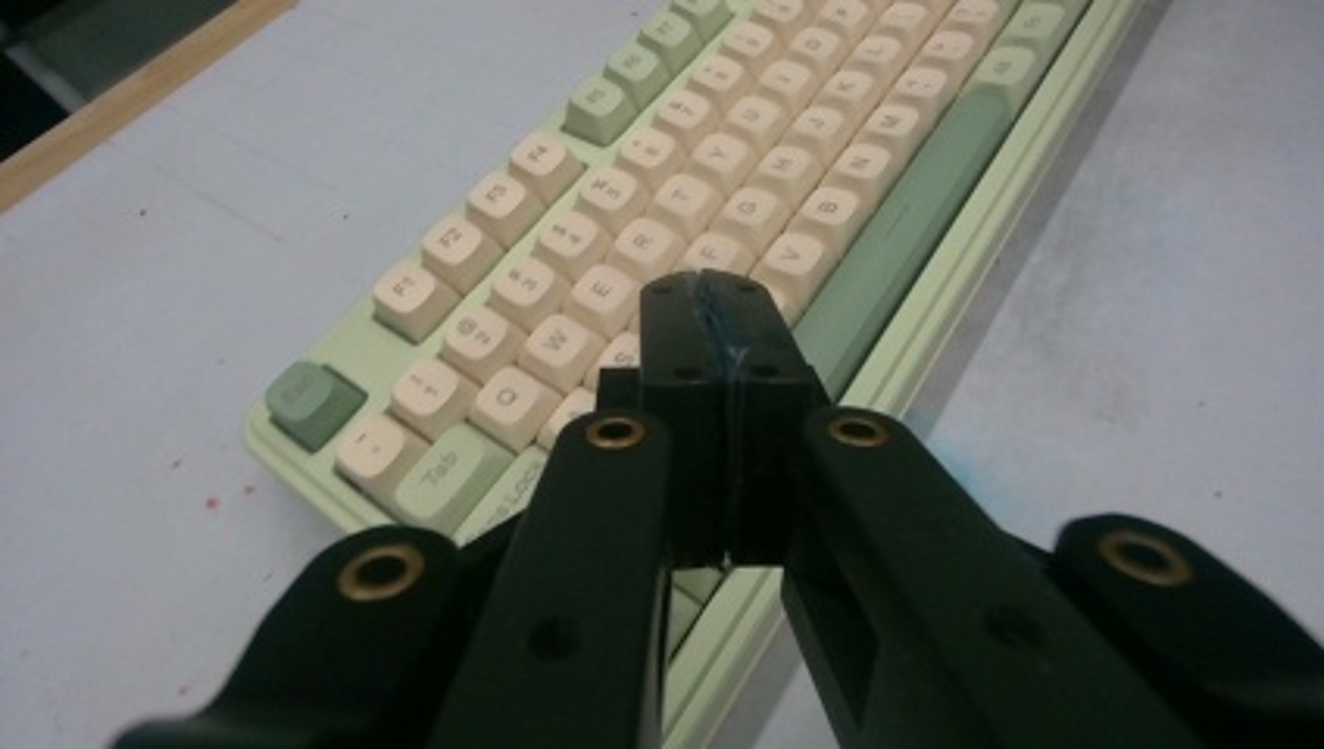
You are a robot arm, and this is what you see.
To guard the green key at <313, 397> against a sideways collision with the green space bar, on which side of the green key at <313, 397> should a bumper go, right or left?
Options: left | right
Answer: right
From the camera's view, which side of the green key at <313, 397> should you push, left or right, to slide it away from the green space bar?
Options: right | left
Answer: right
